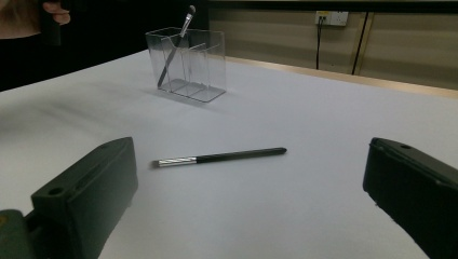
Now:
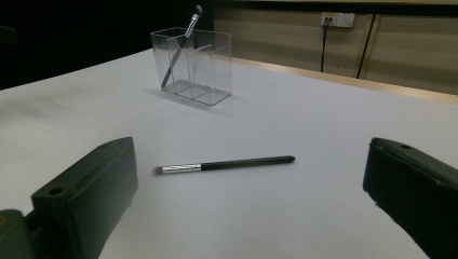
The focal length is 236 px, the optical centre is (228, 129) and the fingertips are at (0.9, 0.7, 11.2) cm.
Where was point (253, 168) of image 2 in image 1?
[247, 160]
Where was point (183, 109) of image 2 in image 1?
[178, 106]
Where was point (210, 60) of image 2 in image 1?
[204, 59]
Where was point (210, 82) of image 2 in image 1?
[204, 80]
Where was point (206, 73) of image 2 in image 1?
[201, 72]
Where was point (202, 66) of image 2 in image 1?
[197, 64]
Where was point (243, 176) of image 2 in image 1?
[237, 167]
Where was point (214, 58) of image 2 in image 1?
[208, 57]
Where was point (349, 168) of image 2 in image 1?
[341, 159]
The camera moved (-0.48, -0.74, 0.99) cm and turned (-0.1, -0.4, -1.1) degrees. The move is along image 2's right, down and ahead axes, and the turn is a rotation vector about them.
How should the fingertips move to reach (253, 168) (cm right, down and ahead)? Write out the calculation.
In image 1: (247, 160)
Lens distortion: small
Corrected for the turn = (247, 160) rotated by (0.1, 0.4, 1.1) degrees = (248, 160)
Parallax in y = 160 - 168 = -8 px, too small to triangulate
Estimated depth ≈ 25.0 cm
Right of the camera = (x - centre x) * depth / focal length = (253 - 228) * 25.0 / 236 = 2.6 cm
Down from the camera = (y - centre y) * depth / focal length = (168 - 129) * 25.0 / 236 = 4.1 cm
Offset = (right, down, depth) - fingertips = (2.6, 4.1, 25.0) - (0.9, 0.7, 11.2) = (1.7, 3.4, 13.8) cm
Would closing now pinch that exact spot? no
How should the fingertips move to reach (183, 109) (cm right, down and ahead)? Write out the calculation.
In image 1: (178, 106)
Lens distortion: small
Corrected for the turn = (178, 106) rotated by (0.1, 0.4, 1.1) degrees = (180, 105)
Parallax in y = 105 - 109 = -4 px, too small to triangulate
Estimated depth ≈ 36.7 cm
Right of the camera = (x - centre x) * depth / focal length = (183 - 228) * 36.7 / 236 = -7.0 cm
Down from the camera = (y - centre y) * depth / focal length = (109 - 129) * 36.7 / 236 = -3.1 cm
Offset = (right, down, depth) - fingertips = (-7.0, -3.1, 36.7) - (0.9, 0.7, 11.2) = (-7.9, -3.8, 25.5) cm
Would closing now pinch that exact spot? no
